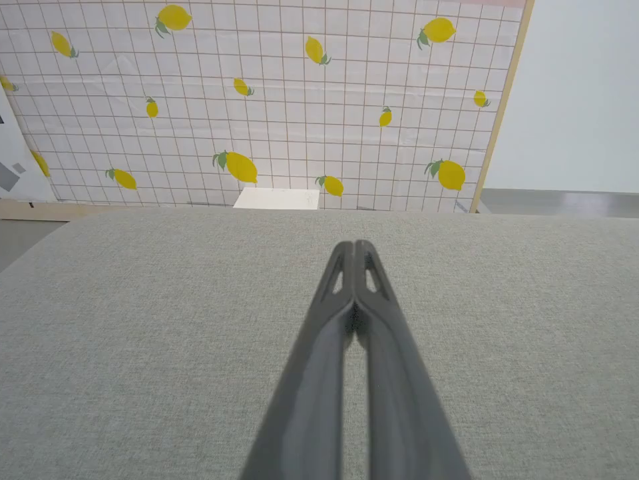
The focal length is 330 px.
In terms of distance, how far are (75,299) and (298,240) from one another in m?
0.210

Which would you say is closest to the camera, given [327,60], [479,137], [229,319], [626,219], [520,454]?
[520,454]

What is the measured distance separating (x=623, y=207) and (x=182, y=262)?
148.9cm

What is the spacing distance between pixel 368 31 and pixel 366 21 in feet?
0.066

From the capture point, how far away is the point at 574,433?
7.42 inches

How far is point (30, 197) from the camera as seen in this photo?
99.1cm

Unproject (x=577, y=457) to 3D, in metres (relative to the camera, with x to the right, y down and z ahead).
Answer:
(0.152, 0.129, 0.178)

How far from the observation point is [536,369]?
0.223 m

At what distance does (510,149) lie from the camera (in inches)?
39.44

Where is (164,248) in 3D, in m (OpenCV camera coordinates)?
(-0.165, 0.008, 0.355)

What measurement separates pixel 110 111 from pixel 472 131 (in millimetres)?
926

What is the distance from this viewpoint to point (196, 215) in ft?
1.368

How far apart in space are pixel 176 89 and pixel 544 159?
112.3cm

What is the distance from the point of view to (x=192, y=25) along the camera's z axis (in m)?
0.706

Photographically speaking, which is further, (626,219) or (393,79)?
(393,79)

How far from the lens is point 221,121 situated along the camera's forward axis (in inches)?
32.71

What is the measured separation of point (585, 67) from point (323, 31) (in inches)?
30.54

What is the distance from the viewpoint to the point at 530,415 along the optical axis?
19.9 centimetres

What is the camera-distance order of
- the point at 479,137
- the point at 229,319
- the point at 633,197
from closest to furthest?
the point at 229,319 < the point at 479,137 < the point at 633,197

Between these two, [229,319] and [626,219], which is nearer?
[229,319]

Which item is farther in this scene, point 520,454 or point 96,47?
point 96,47

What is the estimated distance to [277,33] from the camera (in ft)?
2.322

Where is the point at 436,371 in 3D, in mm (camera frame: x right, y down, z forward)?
(82, 92, 225)
